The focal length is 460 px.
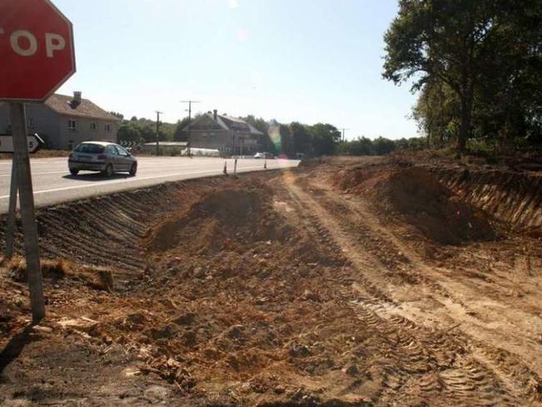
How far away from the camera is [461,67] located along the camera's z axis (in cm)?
2422

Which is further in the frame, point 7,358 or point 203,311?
point 203,311

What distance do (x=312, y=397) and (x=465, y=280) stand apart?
5986 millimetres

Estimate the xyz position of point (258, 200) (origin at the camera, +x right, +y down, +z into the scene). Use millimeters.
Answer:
(-376, -85, 13933)

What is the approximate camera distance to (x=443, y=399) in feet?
13.1

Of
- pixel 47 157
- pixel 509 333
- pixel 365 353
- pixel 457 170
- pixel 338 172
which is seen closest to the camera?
pixel 365 353

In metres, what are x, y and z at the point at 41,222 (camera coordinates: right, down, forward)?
(-4.38, 0.36, 9.13)

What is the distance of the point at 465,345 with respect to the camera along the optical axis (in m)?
5.41

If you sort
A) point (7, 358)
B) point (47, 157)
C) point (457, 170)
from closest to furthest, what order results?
point (7, 358), point (457, 170), point (47, 157)

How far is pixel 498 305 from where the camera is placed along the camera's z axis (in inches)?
279

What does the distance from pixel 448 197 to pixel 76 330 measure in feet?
44.0

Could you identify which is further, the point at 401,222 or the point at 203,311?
the point at 401,222

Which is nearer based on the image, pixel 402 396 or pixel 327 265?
pixel 402 396

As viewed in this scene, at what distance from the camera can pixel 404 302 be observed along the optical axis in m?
7.27

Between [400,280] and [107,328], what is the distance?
5.56 metres

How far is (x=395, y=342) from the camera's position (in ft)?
17.9

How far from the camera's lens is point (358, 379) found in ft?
13.9

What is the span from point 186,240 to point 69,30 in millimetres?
7683

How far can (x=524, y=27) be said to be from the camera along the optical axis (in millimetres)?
20829

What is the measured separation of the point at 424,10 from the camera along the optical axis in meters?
23.4

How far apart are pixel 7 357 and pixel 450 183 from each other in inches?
636

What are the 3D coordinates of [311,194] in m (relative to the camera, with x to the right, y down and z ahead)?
(1.49, -0.32, 16.80)

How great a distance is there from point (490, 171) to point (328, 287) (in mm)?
11221
